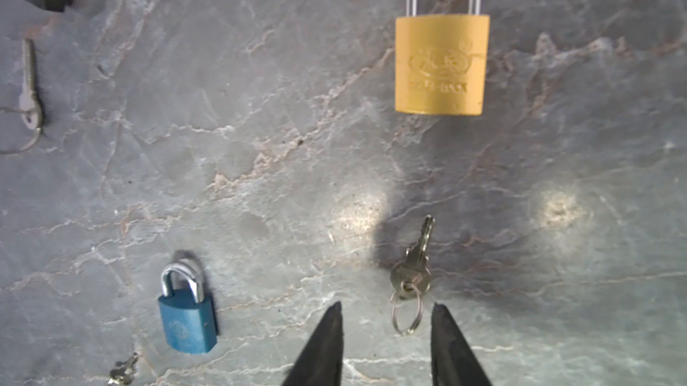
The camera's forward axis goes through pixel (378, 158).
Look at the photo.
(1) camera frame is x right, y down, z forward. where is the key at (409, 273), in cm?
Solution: (0.9, 4.2, 10.9)
